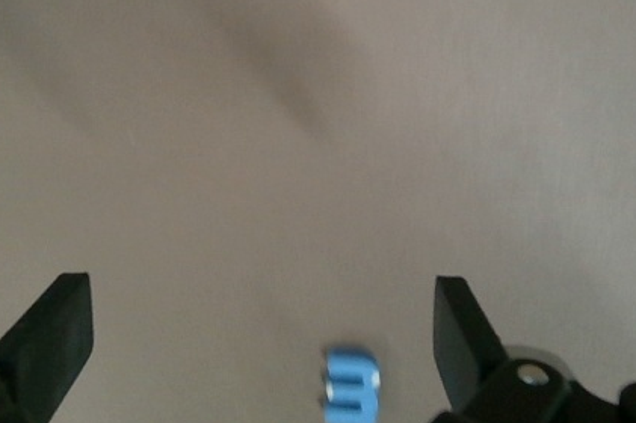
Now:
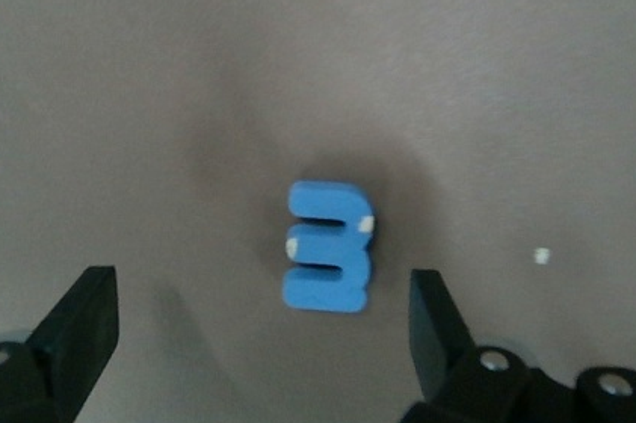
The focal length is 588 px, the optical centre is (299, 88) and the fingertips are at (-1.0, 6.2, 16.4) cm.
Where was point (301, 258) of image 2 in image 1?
[336, 401]
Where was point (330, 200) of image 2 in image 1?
[352, 366]
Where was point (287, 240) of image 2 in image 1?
[327, 392]
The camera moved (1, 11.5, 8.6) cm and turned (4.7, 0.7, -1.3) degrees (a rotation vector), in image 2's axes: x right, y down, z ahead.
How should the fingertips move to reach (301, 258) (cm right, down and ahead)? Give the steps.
Match in image 1: (336, 401)
Lens distortion: small
Corrected for the turn = (336, 401) rotated by (-4.7, -0.7, 1.3) degrees = (322, 466)
Parallax in y = 466 - 258 = 208 px
Pixels from centre = 466 - 88 = 378 px
Depth = (focal length * move down - pixels from centre * move ahead) / parallax = (588 * 11.5 - 378 * 8.6) / 208 = (6762 - 3250.8) / 208 = 3511.2 / 208 = 16.9 cm
Right of the camera = (x - centre x) * depth / focal length = (301 - 299) * 16.9 / 588 = 0.1 cm
Down from the camera = (y - centre y) * depth / focal length = (258 - 88) * 16.9 / 588 = 4.9 cm
Offset = (right, down, depth) - fingertips = (0.1, 4.9, 16.9) - (-1.0, 6.2, 16.4) = (1.1, -1.3, 0.5) cm
Would closing now pinch that exact spot? maybe
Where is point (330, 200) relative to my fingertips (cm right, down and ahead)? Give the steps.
Match in image 1: (352, 366)
Lens distortion: small
Corrected for the turn = (352, 366) rotated by (-4.7, -0.7, 1.3) degrees = (340, 428)
Parallax in y = 428 - 200 = 228 px
Pixels from centre = 428 - 88 = 340 px
Depth = (focal length * move down - pixels from centre * move ahead) / parallax = (588 * 11.5 - 340 * 8.6) / 228 = (6762 - 2924) / 228 = 3838 / 228 = 16.8 cm
Right of the camera = (x - centre x) * depth / focal length = (330 - 299) * 16.8 / 588 = 0.9 cm
Down from the camera = (y - centre y) * depth / focal length = (200 - 88) * 16.8 / 588 = 3.2 cm
Offset = (right, down, depth) - fingertips = (0.9, 3.2, 16.8) - (-1.0, 6.2, 16.4) = (1.9, -3.0, 0.4) cm
Would closing now pinch that exact spot? no
